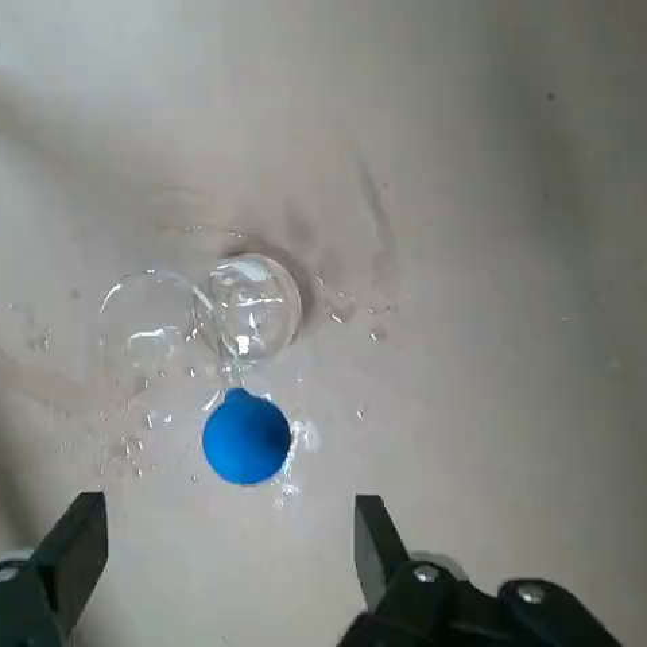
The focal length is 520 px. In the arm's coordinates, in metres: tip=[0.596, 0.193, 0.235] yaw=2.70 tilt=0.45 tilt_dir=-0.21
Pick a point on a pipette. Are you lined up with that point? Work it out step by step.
Pipette: pixel (247, 436)
Where the gripper would land: (281, 458)
Offset right in the image ≈ -0.011 m
Offset up in the image ≈ 0.008 m
Image right, in the arm's axes = (cos(yaw), sin(yaw)) = (cos(2.70), sin(2.70)) = (-0.904, 0.427)
Image up, in the arm's axes = (-sin(yaw), cos(yaw)) = (-0.427, -0.904)
Move = offset right * image right + offset up * image up = -0.011 * (-0.904, 0.427) + 0.008 * (-0.427, -0.904) = (0.007, -0.012) m
Target = tip + move = (0.596, 0.193) + (0.007, -0.012) = (0.603, 0.181) m
Length of the move = sqrt(0.007^2 + (-0.012)^2) = 0.014 m
Lined up (within 0.02 m)? 0.014 < 0.02, so yes
